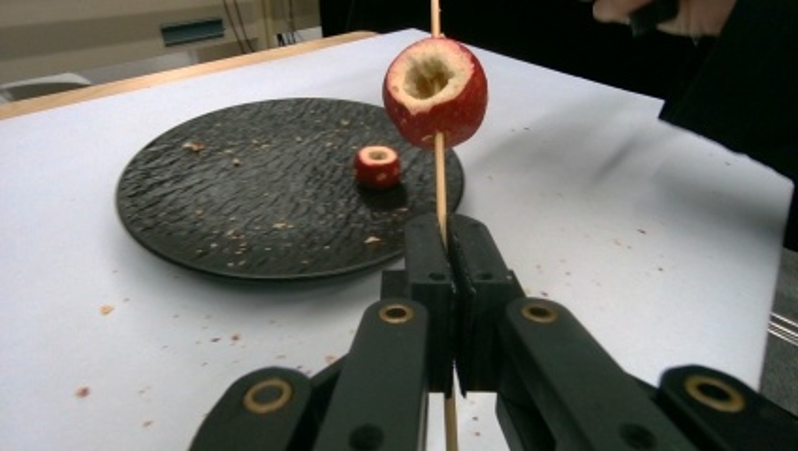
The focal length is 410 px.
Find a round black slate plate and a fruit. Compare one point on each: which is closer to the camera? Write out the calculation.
Round black slate plate: pixel (245, 203), depth ≈ 24.5 cm
Fruit: pixel (435, 81), depth ≈ 10.5 cm
Depths: 10.5 < 24.5
Answer: fruit
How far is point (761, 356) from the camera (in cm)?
19.5
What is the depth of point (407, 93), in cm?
10.5
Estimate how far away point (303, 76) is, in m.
0.448
